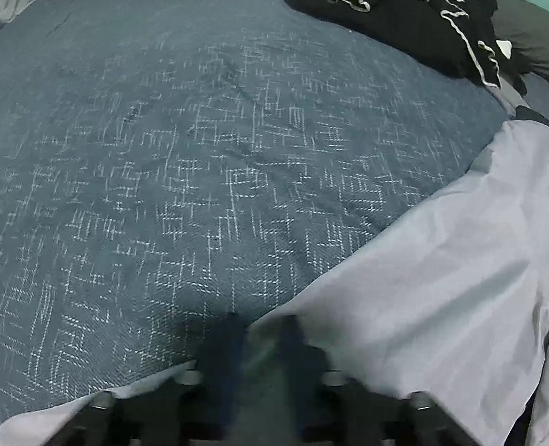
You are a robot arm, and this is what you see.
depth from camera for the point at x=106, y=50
22.9 centimetres.
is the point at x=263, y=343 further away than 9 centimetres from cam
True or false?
True.
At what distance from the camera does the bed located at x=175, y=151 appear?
16.2 centimetres.
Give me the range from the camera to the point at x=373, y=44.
28.1 centimetres.
